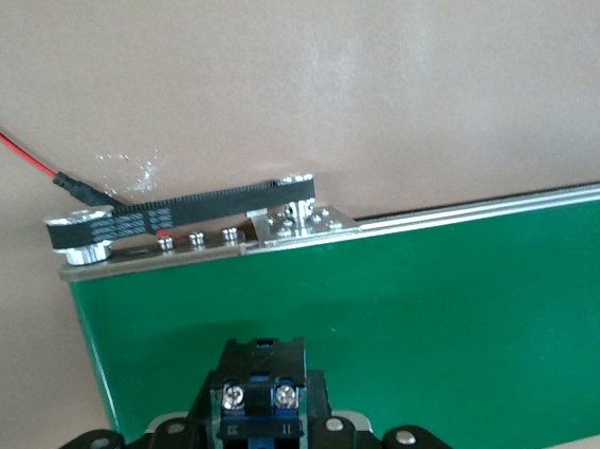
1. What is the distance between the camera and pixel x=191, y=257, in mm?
178 mm
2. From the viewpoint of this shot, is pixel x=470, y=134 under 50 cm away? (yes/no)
yes
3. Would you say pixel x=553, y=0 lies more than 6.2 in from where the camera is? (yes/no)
yes
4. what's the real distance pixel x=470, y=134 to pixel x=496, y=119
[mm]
20 mm
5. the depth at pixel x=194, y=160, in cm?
23.5 cm
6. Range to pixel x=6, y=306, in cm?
23.3 cm
